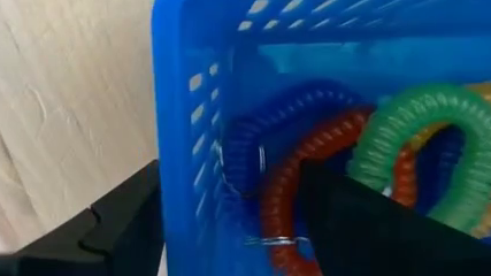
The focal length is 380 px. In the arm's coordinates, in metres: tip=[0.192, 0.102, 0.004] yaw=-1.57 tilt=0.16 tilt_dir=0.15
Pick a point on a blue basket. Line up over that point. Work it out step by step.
Blue basket: at (384, 24)
Where the gripper would land: (238, 170)
Gap right in the picture: about 0.039 m
Gap up in the picture: about 0.044 m
Picture right, in the arm's axes = (cos(yaw), sin(yaw)) = (cos(-1.57), sin(-1.57)) = (0.001, -1.000)
Picture up, in the arm's axes = (-sin(yaw), cos(yaw)) = (1.000, 0.001)
Move = gap right * picture right + gap up * picture up = 0.039 * (0.001, -1.000) + 0.044 * (1.000, 0.001) = (0.044, -0.039) m
Goal = tip + move = (0.192, 0.102) + (0.044, -0.039) = (0.236, 0.063) m
Length of the move = sqrt(0.044^2 + (-0.039)^2) = 0.059 m
Lined up before the move (within 0.02 m)? 0.059 >= 0.02, so no
